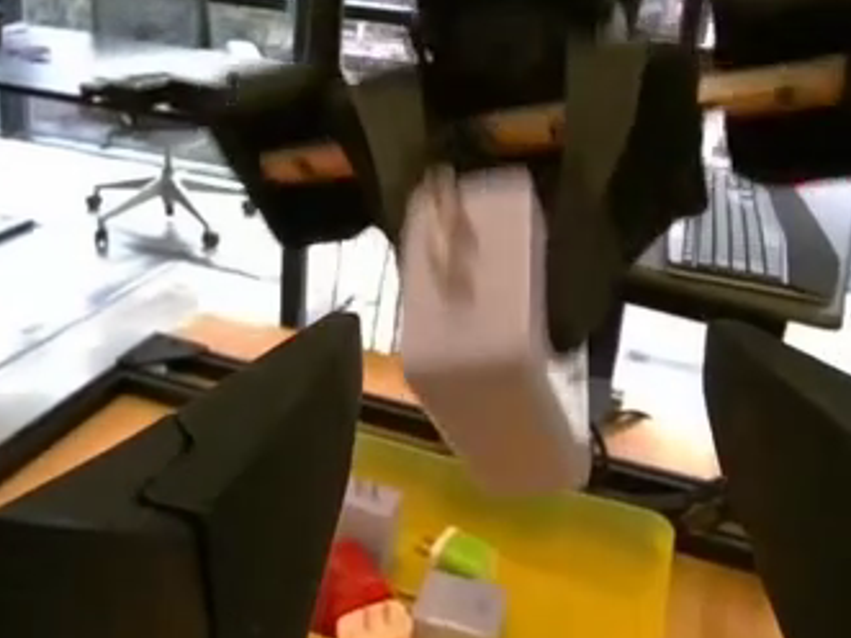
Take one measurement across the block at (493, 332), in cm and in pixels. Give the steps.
Real span ≈ 3.1 cm
Edges: (398, 341), (547, 328)
Span in the image = √((547 - 398)² + (341 - 328)²) = 150 px
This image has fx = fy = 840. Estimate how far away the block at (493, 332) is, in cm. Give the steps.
Distance = focal length × real span / span in the image = 840 × 3.1 / 150 = 17.4 cm
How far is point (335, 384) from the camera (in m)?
0.090
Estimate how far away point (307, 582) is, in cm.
8.4
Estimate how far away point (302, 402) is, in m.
0.079
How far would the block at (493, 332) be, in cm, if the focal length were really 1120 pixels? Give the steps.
Distance = focal length × real span / span in the image = 1120 × 3.1 / 150 = 23.1 cm
